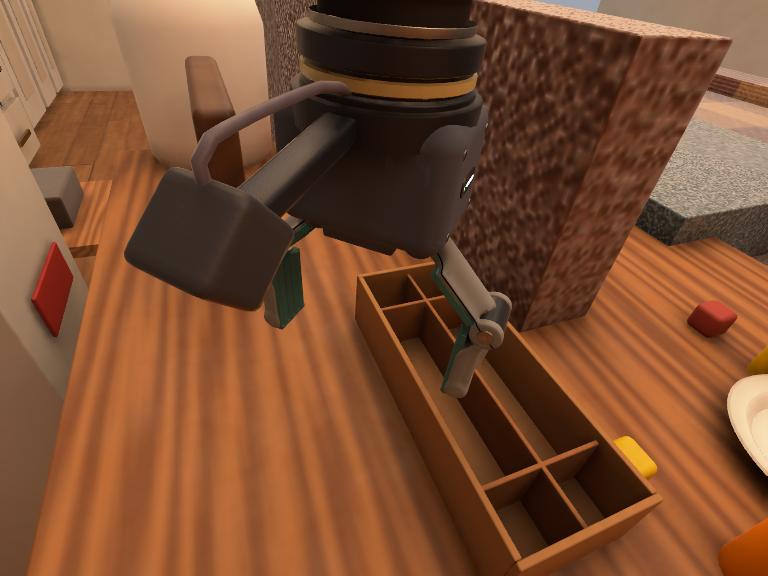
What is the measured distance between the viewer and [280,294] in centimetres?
22.4

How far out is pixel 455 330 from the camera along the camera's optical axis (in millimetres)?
357

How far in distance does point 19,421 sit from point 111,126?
106.69 inches

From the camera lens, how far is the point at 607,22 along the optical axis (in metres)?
0.263

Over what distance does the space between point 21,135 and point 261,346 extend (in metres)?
2.416

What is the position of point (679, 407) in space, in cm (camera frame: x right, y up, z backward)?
(22.9, -9.2, -31.7)

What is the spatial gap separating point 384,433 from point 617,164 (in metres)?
0.242

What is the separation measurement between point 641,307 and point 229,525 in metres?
0.405

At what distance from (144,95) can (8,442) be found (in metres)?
0.450

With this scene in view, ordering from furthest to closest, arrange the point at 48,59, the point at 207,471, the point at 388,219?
1. the point at 48,59
2. the point at 207,471
3. the point at 388,219

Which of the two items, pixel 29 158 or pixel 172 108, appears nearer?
pixel 172 108

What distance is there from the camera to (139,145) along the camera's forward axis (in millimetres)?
2372

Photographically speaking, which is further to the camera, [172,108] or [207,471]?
[172,108]

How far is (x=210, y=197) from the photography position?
0.084m

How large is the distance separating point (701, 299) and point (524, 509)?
0.332 metres

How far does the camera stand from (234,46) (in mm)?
485

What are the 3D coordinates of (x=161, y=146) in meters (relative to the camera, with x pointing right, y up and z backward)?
(-0.294, 0.187, -0.541)

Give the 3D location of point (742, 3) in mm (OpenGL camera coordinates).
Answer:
(3063, 2431, -3496)

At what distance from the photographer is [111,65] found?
118.74 inches

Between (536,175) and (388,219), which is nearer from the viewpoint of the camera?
(388,219)

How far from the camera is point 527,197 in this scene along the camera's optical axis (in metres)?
0.326

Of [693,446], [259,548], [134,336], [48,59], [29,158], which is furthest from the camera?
[48,59]

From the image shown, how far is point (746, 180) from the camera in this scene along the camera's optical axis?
0.597 meters
